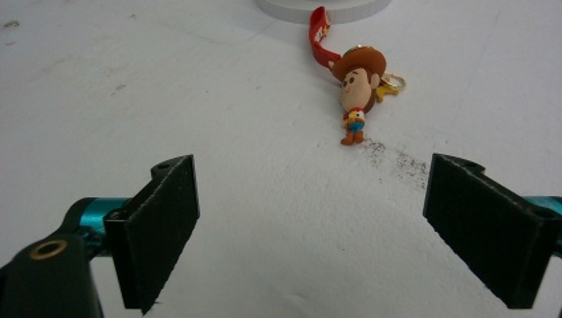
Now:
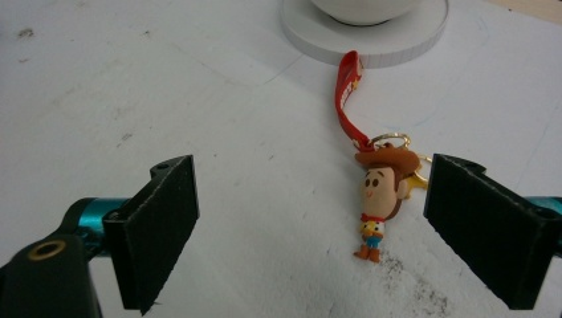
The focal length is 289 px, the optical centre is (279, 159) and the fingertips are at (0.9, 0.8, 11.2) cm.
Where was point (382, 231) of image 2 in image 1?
[363, 117]
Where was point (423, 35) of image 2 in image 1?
out of view
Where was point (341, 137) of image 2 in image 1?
[319, 69]
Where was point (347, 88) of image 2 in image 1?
[319, 32]
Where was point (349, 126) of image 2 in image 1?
[324, 52]
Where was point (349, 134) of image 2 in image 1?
[324, 61]
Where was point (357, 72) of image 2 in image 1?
[325, 21]
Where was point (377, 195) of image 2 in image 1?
[354, 89]
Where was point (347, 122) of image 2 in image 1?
[322, 49]
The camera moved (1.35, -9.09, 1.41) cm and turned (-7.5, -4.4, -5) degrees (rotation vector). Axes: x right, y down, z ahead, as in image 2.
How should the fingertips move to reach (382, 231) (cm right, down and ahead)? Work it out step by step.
Match in image 1: (363, 117)
Lens distortion: small
With the camera's turn undone = (363, 117) rotated by (7.5, 4.4, 5) degrees = (396, 85)
Shift in y = 85 − 231 = -146 px
Pixels from centre = 85 − 159 = -74 px
Depth = (focal length × move down − pixels from centre × move ahead) ÷ shift = (289 × (-9.09) − (-74) × 1.41) ÷ (-146) = (-2627.01 − (-104.34)) ÷ (-146) = -2522.67 ÷ (-146) = 17.3 cm
Right of the camera = (x − centre x) × depth ÷ focal length = (382 − 279) × 17.3 ÷ 289 = 6.2 cm
Down from the camera = (y − centre y) × depth ÷ focal length = (231 − 159) × 17.3 ÷ 289 = 4.3 cm
From the fingertips = (right, down, depth) − fingertips = (6.2, 4.3, 17.3) − (0.9, 0.8, 11.2) = (5.3, 3.5, 6.1) cm
Would closing now pinch that exact spot? no
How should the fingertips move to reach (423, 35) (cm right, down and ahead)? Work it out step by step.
Match in image 1: out of view, so can't triangulate
Depth ≈ 26.0 cm
Right of the camera ≈ 13.1 cm
Down from the camera ≈ -11.3 cm
From the fingertips = (right, down, depth) − fingertips = (13.1, -11.3, 26.0) − (0.9, 0.8, 11.2) = (12.2, -12.1, 14.8) cm
Would closing now pinch that exact spot? no
